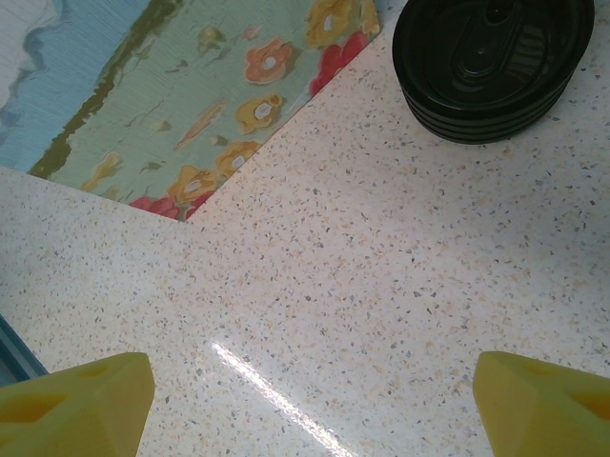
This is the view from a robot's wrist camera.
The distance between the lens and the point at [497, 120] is 18.6 cm.
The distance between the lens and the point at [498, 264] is 21.3 cm.
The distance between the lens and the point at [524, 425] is 7.3 cm.
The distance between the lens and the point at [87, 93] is 17.3 cm.
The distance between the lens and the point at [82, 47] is 15.7 cm.
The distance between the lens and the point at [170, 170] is 24.9 cm.
